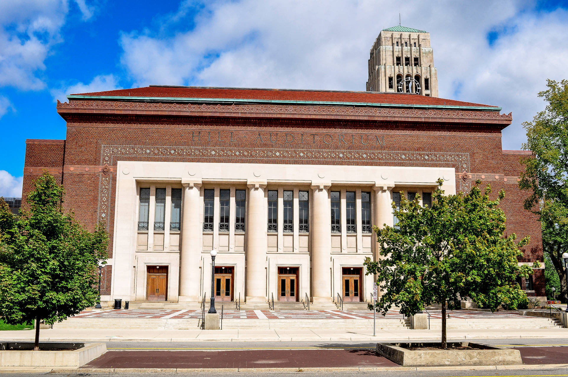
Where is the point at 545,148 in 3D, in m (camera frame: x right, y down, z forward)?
(19.80, -3.00, 35.81)

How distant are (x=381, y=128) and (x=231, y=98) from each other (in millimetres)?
13234

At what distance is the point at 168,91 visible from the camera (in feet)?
148

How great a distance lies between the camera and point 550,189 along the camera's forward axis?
1438 inches

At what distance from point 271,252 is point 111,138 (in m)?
16.0

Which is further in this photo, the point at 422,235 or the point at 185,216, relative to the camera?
the point at 185,216

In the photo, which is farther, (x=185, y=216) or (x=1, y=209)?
(x=185, y=216)

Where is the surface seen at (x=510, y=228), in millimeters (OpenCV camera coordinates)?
(18977, 3367, 39656)

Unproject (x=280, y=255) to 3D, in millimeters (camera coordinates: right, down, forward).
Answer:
(-277, 5498, 38625)

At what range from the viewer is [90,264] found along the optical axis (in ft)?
50.8

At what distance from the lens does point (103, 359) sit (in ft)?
47.4

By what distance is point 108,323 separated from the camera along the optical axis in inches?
963

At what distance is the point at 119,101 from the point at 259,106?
1148 centimetres

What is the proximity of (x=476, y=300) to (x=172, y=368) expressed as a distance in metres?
9.54

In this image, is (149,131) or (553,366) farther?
(149,131)

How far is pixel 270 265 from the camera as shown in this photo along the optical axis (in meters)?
38.5

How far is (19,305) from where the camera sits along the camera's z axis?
46.0 feet

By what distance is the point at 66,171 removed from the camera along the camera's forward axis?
1485 inches

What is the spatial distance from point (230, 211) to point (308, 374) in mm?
26956

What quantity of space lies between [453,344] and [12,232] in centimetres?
1464

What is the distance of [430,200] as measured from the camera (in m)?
40.4
